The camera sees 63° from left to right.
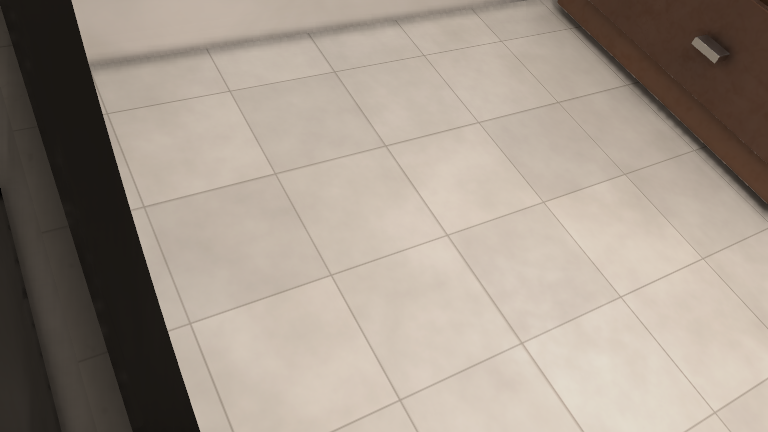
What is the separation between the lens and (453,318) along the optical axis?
1.31 m

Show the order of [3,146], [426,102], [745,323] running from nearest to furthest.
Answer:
[3,146] → [745,323] → [426,102]

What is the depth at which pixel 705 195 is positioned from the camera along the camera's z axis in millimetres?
1728

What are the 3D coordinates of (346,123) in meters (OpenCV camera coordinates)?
(-0.097, -0.240, 1.618)

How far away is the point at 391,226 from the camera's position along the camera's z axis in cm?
143.4

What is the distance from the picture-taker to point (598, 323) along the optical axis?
1381mm

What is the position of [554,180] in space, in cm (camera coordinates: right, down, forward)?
(44.9, -9.3, 164.2)

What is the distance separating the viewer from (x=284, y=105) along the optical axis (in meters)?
1.61

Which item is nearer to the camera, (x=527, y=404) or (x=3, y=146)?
(x=527, y=404)

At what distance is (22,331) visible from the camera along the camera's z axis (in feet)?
3.01

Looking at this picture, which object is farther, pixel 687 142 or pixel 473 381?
pixel 687 142

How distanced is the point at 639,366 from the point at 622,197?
0.50m

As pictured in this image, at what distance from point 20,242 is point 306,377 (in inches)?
24.48

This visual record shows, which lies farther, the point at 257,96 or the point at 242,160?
the point at 257,96

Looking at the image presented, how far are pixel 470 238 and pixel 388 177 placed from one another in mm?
251

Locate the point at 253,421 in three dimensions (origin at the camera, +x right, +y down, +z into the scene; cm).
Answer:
(-22.9, 36.1, 109.7)

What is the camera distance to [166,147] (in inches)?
56.93

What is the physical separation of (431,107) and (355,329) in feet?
2.41

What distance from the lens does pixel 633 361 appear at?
1337 millimetres

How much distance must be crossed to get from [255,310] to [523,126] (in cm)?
94.1

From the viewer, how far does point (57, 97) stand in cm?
4.3

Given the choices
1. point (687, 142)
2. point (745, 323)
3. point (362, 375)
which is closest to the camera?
point (362, 375)

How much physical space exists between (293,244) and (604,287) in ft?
2.37
